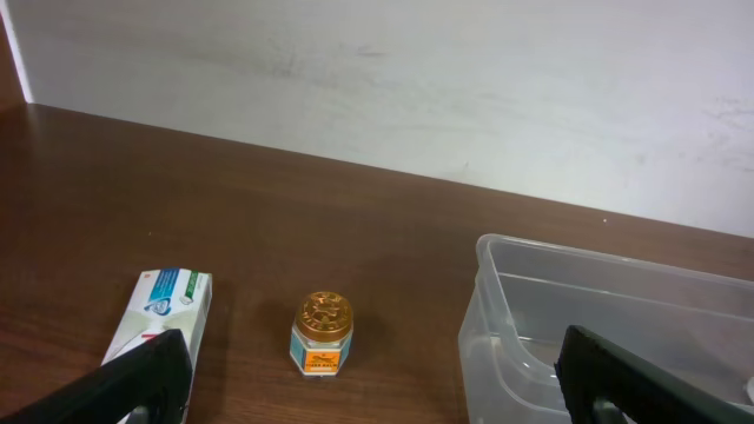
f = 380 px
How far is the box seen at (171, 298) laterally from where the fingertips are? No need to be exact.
About 149 mm to the left, I think.

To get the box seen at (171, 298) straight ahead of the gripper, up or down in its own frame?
Go down.

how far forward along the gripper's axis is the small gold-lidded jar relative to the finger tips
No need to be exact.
127 mm in the pointing direction.

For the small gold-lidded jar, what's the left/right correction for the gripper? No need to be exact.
It's 37 mm to the left.

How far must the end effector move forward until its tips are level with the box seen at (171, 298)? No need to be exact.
Approx. 147 mm.

